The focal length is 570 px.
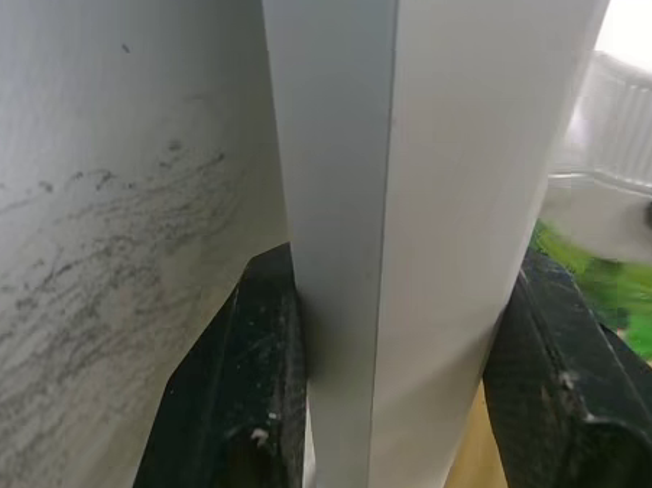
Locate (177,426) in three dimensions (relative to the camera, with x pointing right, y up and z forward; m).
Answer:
(-0.016, -0.019, 0.062)

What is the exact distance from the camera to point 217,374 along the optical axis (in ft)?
0.212

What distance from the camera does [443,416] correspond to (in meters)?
0.088

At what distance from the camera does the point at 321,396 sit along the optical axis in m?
0.086

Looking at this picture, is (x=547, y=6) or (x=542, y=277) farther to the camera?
(x=542, y=277)

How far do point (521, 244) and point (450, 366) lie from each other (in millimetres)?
22

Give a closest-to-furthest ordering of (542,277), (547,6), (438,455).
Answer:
(547,6) < (542,277) < (438,455)

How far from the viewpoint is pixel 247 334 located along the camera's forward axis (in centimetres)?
6.9

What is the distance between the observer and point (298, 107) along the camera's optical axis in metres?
0.057

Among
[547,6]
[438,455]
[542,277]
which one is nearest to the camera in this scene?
[547,6]

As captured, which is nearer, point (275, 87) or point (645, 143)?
point (275, 87)

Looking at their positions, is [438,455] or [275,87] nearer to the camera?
[275,87]

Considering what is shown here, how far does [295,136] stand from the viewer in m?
0.059

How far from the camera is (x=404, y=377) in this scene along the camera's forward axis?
7.8cm

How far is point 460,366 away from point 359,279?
22 millimetres

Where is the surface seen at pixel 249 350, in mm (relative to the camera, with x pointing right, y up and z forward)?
(-9, -12, 67)

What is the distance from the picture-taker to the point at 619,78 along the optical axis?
0.292 ft

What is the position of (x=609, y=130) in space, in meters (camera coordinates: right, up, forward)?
(0.047, 0.019, 0.092)

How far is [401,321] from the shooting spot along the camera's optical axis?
7.0cm

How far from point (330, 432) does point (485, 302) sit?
0.038m

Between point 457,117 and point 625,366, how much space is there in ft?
0.110

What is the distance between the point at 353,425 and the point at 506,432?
2.6 centimetres
